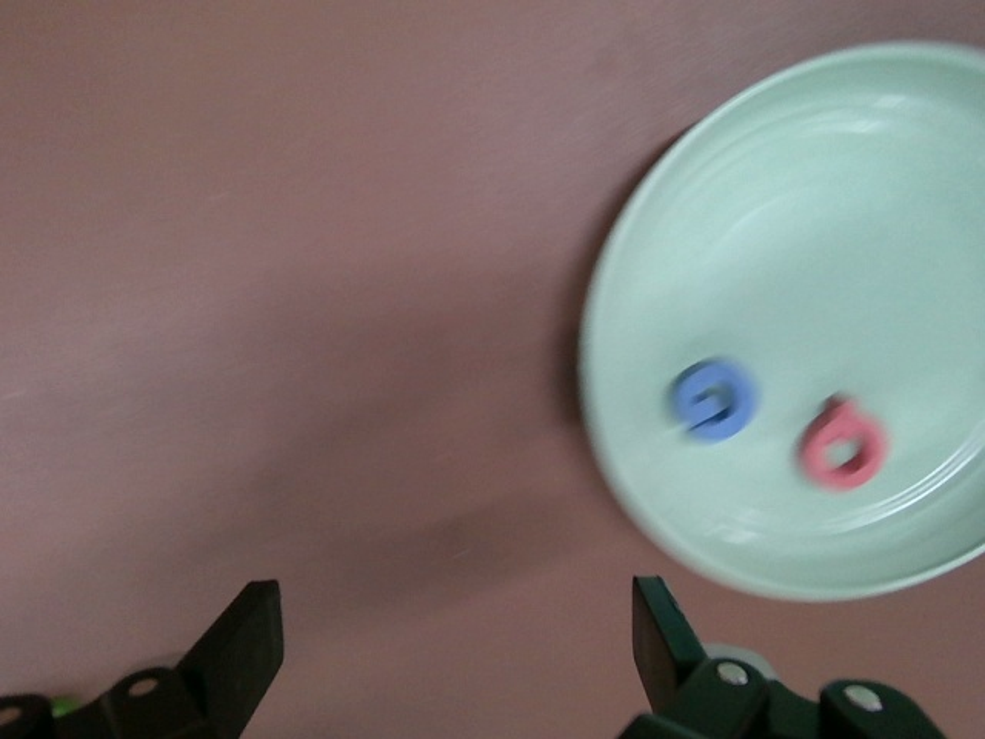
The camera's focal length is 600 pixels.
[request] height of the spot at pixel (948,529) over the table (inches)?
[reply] Its height is 0.7 inches.
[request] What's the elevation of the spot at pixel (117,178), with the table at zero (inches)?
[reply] It's 0.0 inches up.
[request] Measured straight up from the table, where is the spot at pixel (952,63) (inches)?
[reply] Its height is 0.9 inches.
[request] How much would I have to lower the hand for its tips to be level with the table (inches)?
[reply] The drop is 3.4 inches.
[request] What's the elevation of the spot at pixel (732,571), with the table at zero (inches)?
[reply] Its height is 0.8 inches.
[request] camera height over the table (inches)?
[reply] The camera is at 9.2 inches.
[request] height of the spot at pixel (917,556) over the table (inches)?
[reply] It's 0.8 inches up.
